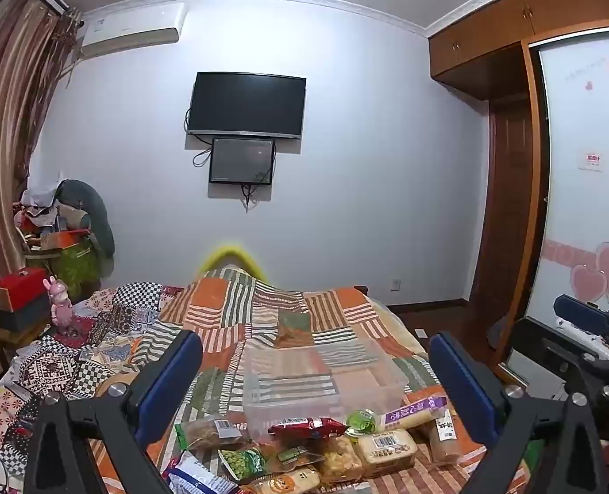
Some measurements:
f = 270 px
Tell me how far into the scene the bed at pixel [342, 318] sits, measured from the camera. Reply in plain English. The bed at pixel [342, 318] is at a depth of 86.9 cm.
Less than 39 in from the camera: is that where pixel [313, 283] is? No
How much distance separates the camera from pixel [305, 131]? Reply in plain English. In this image, the depth of pixel [305, 131] is roughly 169.8 cm.
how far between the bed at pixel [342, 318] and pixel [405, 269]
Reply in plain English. The 3D distance between the bed at pixel [342, 318] and pixel [405, 269] comes to 139.6 cm.
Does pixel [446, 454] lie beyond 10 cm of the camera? Yes
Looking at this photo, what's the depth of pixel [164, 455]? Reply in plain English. The camera sees pixel [164, 455] at a depth of 26.2 cm.
